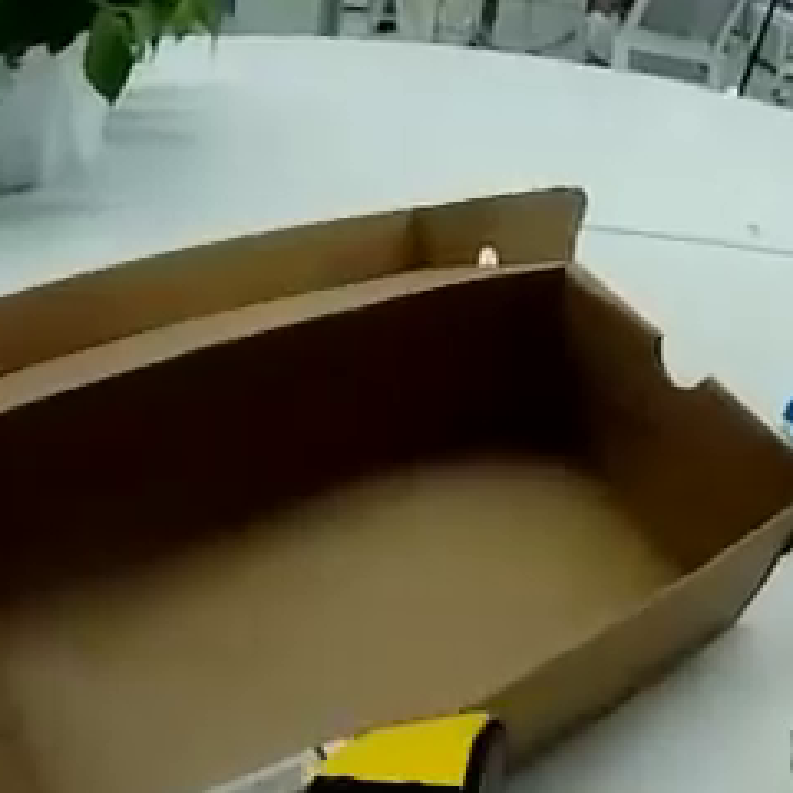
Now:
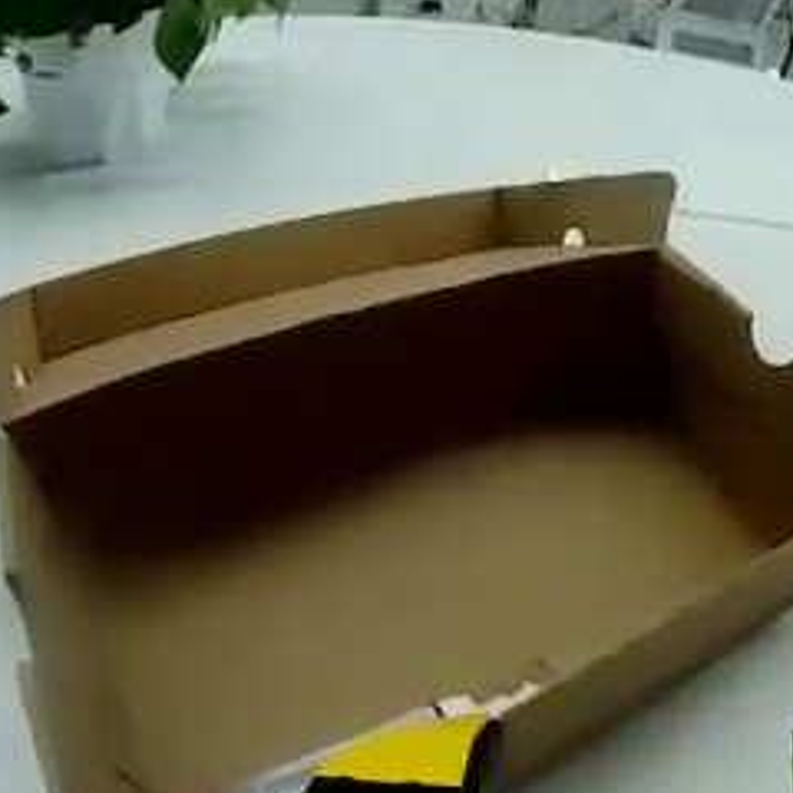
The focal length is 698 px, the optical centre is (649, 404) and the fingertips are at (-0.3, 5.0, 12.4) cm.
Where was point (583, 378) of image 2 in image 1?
[494, 401]
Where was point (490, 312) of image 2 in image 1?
[397, 333]
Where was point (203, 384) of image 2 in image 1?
[109, 410]
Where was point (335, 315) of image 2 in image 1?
[238, 338]
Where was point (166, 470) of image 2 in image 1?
[66, 499]
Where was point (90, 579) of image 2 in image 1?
out of view
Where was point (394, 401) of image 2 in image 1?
[296, 427]
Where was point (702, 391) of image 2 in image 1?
[610, 413]
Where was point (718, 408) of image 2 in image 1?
[627, 430]
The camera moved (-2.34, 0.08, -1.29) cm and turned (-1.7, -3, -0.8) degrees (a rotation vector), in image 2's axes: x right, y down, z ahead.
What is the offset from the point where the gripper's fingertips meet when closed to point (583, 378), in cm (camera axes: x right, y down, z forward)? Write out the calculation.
In image 1: (494, 401)
Lens distortion: small
With the camera's turn undone = (494, 401) rotated by (1.7, 3, 0.8) degrees = (532, 379)
Disparity in x = 532 − 583 = -51 px
Pixels from centre = 532 − 649 = -117 px
Depth = (focal length × move right − pixels from centre × move ahead) / disparity = (698 × (-2.34) − (-117) × (-1.29)) / (-51) = (-1633.32 − 150.93) / (-51) = -1784.25 / (-51) = 35.0 cm
Right of the camera = (x − centre x) × depth / focal length = (583 − 649) × 35.0 / 698 = -3.3 cm
Down from the camera = (y − centre y) × depth / focal length = (378 − 404) × 35.0 / 698 = -1.3 cm
Offset = (right, down, depth) − fingertips = (-3.3, -1.3, 35.0) − (-0.3, 5.0, 12.4) = (-3.0, -6.3, 22.6) cm
Between the fingers? no
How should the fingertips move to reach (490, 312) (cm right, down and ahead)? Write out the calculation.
In image 1: (397, 333)
Lens distortion: too large to triangulate
Estimated depth ≈ 28.0 cm
Right of the camera ≈ -6.5 cm
Down from the camera ≈ -3.8 cm
Offset = (right, down, depth) − fingertips = (-6.5, -3.8, 28.0) − (-0.3, 5.0, 12.4) = (-6.2, -8.8, 15.6) cm
Between the fingers? no
